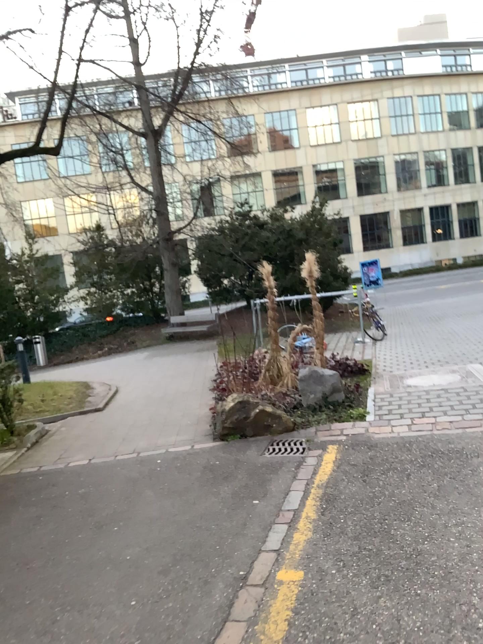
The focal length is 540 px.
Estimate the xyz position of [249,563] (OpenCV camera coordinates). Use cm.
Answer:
(5, 135, 292)

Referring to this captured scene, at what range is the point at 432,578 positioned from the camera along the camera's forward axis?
2.53 meters

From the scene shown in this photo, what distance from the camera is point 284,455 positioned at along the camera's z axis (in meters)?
4.65

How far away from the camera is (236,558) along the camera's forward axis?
9.78 ft

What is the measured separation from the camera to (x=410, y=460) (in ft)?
13.4

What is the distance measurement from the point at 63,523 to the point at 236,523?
48.9 inches

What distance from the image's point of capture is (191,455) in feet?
16.2

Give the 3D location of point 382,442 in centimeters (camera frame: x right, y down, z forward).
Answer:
(121, 109, 458)

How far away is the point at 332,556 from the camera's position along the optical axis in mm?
2855

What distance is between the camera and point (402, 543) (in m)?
2.88

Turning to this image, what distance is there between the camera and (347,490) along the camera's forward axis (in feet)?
12.1

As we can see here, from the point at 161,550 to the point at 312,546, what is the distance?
0.89 m

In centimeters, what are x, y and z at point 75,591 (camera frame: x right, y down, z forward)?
(-87, 145, 283)

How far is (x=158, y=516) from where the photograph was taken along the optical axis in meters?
3.66
